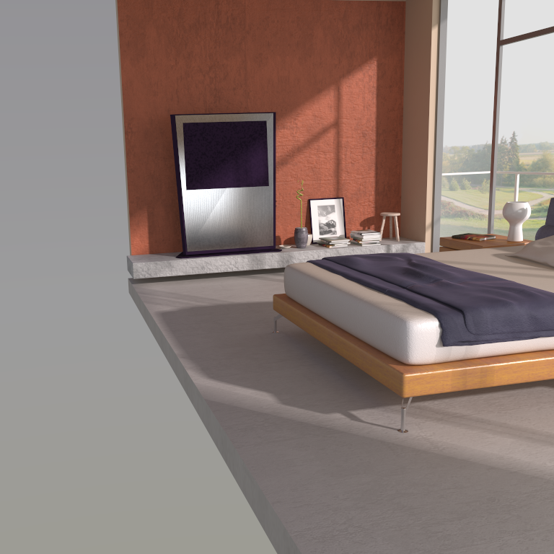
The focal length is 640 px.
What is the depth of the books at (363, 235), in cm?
776.2
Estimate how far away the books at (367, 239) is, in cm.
776.8
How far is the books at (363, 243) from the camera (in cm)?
778.3
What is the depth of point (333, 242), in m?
7.696
